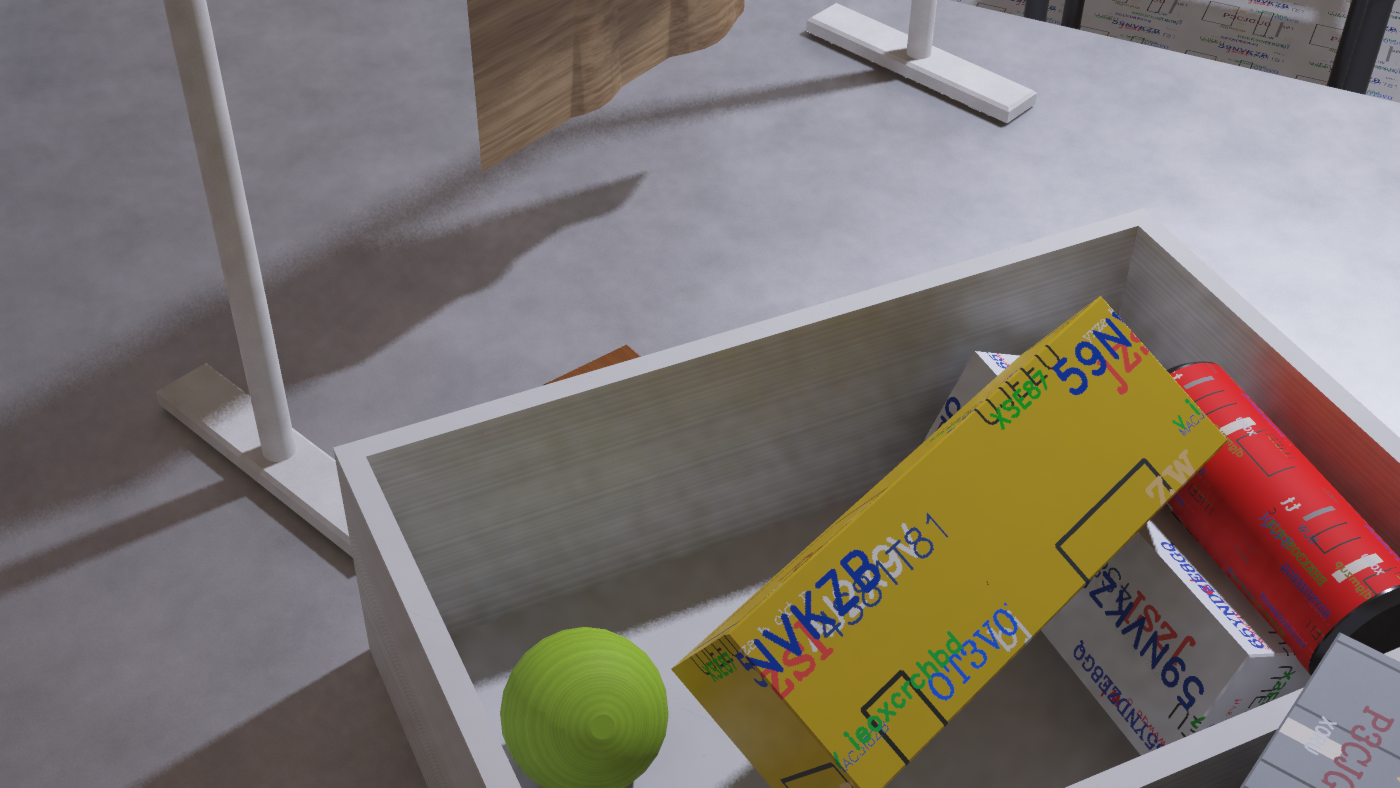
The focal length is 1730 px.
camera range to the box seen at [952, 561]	0.598 m
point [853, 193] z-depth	1.003 m
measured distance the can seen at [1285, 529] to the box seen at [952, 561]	0.142 m
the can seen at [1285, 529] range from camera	0.648 m
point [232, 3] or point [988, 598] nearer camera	point [988, 598]
